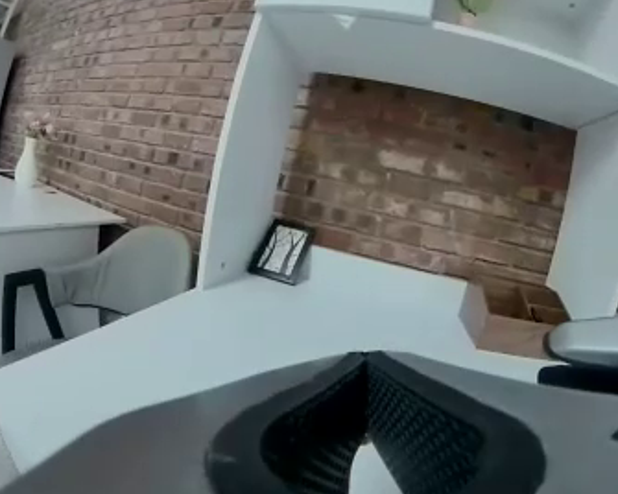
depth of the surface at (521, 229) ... 58.5 cm
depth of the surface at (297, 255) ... 64.5 cm
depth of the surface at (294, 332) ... 42.9 cm
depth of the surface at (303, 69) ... 60.2 cm
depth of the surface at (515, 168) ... 56.5 cm
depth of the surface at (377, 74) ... 54.6 cm
